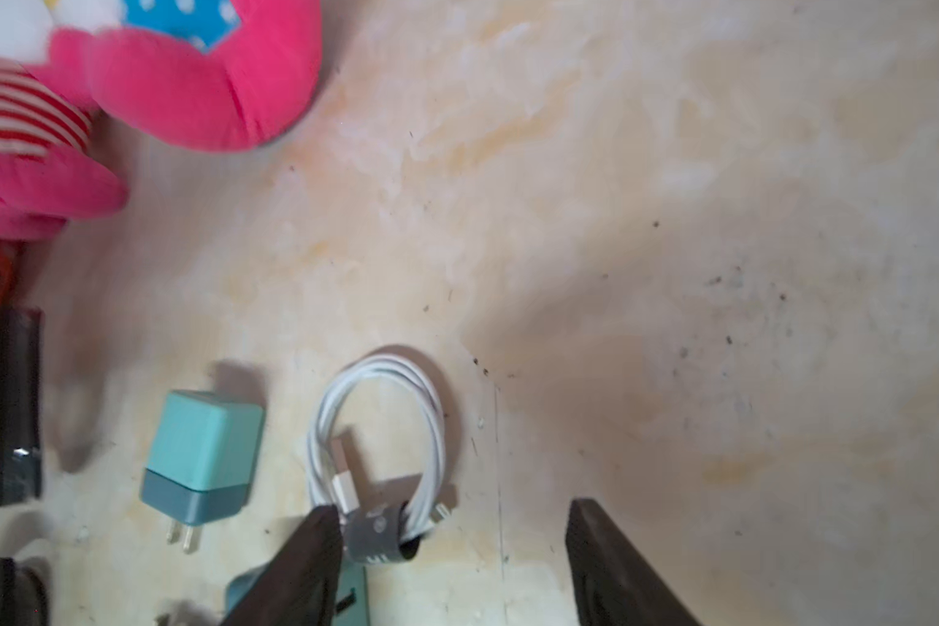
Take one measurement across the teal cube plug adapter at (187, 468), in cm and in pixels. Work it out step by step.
Real size ≈ 4.5 cm
Edges: (149, 458), (249, 485)
Size in pixels = √((249 - 149)² + (485 - 458)²) = 104 px
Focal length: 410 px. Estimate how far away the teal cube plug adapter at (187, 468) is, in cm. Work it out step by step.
Distance = focal length · real size / size in pixels = 410 · 4.5 / 104 = 17.7 cm
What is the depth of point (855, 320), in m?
0.114
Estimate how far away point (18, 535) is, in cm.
26.5
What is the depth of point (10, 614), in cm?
22.2
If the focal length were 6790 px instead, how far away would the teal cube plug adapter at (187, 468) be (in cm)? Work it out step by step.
Distance = focal length · real size / size in pixels = 6790 · 4.5 / 104 = 293.8 cm
